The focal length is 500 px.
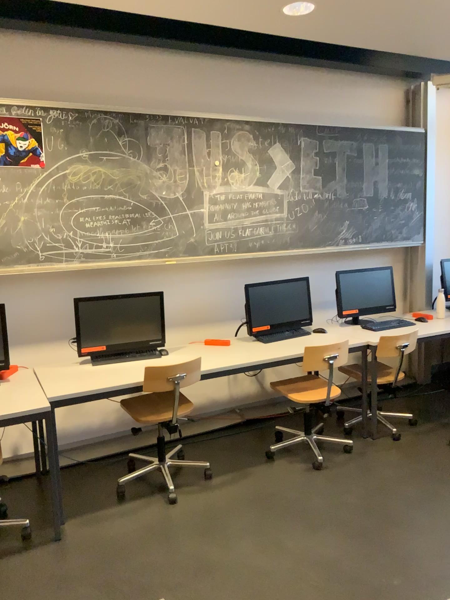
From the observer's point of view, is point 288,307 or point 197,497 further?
point 288,307

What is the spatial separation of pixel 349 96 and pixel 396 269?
1617 mm

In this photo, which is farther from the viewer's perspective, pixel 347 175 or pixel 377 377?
pixel 347 175

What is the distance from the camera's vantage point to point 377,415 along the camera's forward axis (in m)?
3.88

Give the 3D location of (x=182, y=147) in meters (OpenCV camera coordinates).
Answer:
(-0.29, -1.03, 3.52)

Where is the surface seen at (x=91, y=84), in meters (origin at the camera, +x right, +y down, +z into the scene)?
(-0.91, -1.44, 3.43)

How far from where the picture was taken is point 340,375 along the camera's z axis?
14.1ft

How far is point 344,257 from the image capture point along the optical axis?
4422 millimetres

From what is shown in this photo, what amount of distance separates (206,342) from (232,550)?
57.3 inches

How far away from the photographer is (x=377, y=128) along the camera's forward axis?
4328mm

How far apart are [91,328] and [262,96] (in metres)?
2.31

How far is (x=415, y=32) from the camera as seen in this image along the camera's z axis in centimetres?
335

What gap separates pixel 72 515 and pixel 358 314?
8.85 feet

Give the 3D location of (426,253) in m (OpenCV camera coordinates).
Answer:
(1.91, -0.38, 4.71)

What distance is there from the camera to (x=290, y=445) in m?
3.49

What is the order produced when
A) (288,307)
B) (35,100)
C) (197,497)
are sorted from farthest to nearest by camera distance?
(288,307) > (35,100) > (197,497)

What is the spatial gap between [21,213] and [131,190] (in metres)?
0.72

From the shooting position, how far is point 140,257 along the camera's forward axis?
345 centimetres

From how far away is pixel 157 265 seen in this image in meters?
3.72

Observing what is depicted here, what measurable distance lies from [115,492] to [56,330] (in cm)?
120

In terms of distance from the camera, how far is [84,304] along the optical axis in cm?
322

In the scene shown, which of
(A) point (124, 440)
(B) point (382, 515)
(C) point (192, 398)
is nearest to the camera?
(B) point (382, 515)
